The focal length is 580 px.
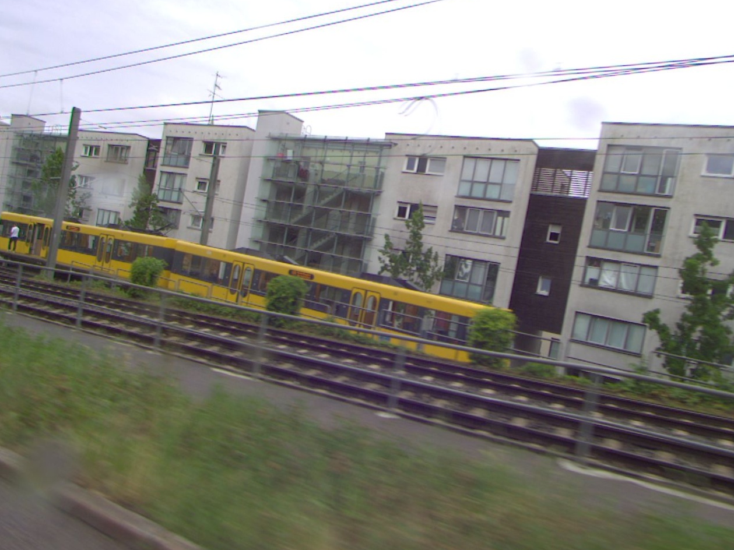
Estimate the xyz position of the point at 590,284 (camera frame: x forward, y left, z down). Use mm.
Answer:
(28242, -11139, 447)

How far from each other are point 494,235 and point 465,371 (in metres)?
19.3

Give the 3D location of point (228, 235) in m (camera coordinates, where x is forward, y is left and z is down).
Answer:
(42.21, 9.98, -2.74)

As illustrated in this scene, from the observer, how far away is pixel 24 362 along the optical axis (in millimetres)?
5593

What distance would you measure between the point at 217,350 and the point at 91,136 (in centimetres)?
4801

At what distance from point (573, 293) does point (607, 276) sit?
1.78 meters

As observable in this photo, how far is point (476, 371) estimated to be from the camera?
12.7 m

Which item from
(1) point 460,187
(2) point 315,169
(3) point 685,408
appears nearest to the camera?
(3) point 685,408

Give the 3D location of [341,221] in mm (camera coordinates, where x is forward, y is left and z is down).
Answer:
(36062, 1574, -3185)

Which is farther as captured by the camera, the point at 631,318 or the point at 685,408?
the point at 631,318

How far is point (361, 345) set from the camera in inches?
630

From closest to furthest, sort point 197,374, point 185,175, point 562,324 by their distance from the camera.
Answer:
point 197,374 < point 562,324 < point 185,175

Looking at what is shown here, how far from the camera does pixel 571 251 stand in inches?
1177

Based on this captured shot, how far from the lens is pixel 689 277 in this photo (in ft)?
73.4

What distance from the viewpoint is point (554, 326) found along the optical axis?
3009 centimetres

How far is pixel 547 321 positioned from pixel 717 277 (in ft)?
27.0

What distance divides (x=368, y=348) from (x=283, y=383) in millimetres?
6529

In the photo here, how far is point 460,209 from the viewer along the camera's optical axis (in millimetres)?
33285

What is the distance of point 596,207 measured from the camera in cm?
2835

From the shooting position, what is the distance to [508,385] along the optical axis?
12252 mm

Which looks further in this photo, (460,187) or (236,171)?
(236,171)

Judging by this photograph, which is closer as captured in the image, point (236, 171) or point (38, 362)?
point (38, 362)

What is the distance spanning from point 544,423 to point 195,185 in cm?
4057
